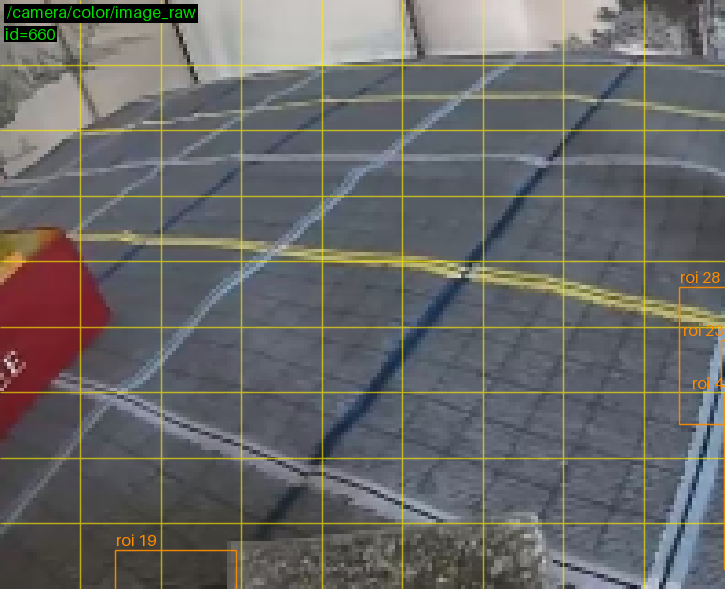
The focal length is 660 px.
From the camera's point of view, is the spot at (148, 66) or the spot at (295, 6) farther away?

The spot at (148, 66) is the more distant one.

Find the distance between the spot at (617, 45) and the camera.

Depth: 0.889m.

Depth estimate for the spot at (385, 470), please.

Its depth is about 0.176m.

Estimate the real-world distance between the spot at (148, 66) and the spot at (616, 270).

My estimate is 1.399m.

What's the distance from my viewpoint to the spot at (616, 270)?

That's 0.231m.

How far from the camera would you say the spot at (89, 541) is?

Looks like 0.180m.

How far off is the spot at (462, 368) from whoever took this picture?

Roughly 0.204m.

